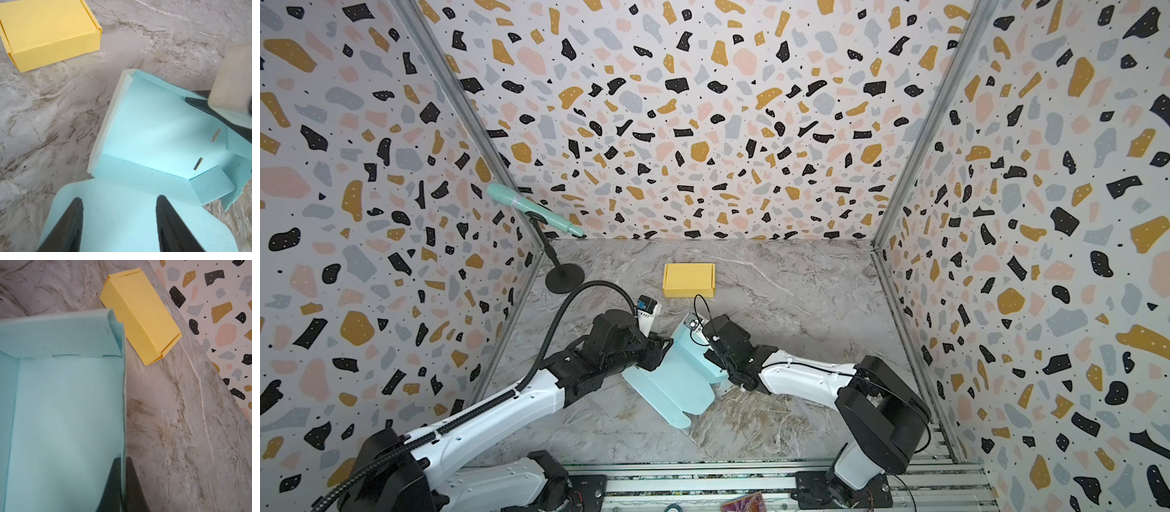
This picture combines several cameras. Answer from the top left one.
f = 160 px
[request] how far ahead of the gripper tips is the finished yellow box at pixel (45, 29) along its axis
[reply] 23.4 centimetres
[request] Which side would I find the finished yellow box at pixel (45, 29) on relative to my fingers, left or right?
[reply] Left
